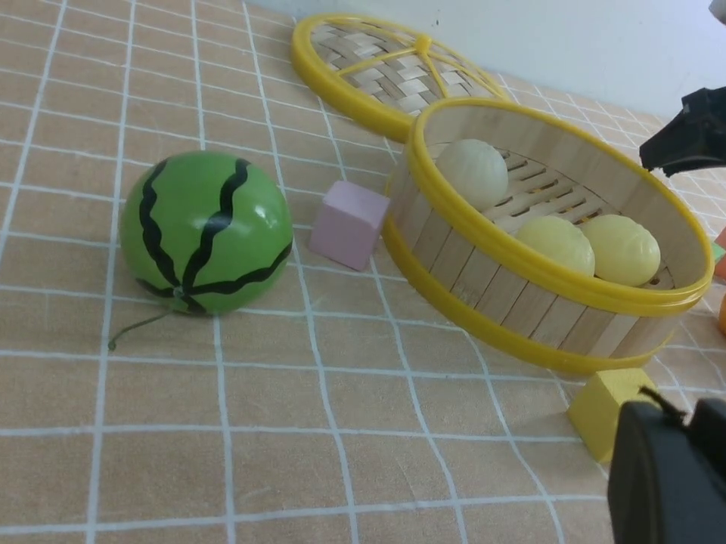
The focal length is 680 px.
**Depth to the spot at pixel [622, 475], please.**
111 millimeters

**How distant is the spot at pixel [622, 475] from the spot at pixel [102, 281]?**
279 millimeters

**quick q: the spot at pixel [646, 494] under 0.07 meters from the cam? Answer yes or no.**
No

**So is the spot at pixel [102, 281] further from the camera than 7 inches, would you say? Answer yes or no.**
Yes

